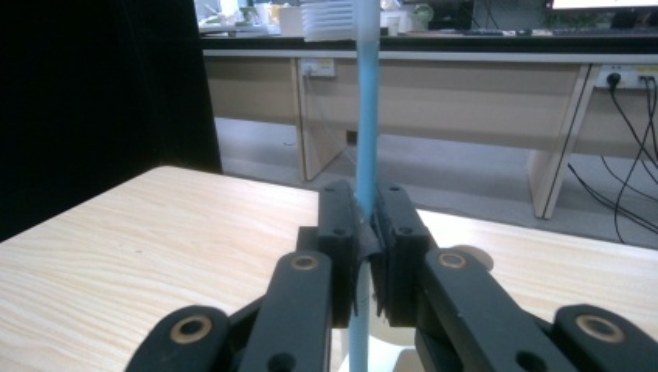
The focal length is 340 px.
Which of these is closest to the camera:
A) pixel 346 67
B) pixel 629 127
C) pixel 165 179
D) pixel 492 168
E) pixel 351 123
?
pixel 165 179

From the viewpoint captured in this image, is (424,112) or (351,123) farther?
(351,123)

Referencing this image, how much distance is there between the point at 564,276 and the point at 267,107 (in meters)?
1.603

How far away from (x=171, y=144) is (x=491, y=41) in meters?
1.233

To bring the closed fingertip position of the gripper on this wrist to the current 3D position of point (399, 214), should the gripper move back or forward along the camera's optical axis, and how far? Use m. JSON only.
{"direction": "back", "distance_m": 0.026}

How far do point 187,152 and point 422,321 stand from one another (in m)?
1.496

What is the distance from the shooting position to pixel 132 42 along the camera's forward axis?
1.203 m

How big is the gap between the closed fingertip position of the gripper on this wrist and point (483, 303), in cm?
5.8

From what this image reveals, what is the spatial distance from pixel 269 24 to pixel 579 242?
5.700 feet

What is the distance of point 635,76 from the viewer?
1.082m

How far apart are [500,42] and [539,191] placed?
2.736 feet

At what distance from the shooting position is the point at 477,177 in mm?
1847

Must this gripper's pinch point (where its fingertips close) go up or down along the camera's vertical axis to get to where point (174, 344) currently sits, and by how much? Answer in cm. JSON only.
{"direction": "down", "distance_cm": 1.7}

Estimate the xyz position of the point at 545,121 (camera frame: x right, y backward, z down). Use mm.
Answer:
(832, -1278, -251)

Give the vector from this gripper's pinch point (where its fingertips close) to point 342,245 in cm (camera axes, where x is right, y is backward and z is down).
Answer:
(-0.6, 3.3, 0.5)

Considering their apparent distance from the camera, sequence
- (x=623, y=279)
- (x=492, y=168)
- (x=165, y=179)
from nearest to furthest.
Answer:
1. (x=623, y=279)
2. (x=165, y=179)
3. (x=492, y=168)

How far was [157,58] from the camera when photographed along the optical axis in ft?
4.161

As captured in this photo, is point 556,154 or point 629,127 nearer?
point 629,127

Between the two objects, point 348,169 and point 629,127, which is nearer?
point 629,127

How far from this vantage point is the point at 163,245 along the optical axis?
0.403 m

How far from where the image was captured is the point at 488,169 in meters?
1.916

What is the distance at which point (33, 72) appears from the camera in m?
0.987

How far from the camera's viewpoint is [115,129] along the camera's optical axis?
4.068ft

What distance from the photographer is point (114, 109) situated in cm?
122.4

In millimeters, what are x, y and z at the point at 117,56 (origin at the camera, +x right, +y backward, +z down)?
(-758, -1202, -471)

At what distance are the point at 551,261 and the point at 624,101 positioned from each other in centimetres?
114.4

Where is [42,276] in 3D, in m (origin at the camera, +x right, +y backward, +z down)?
(-0.309, -0.362, 0.097)
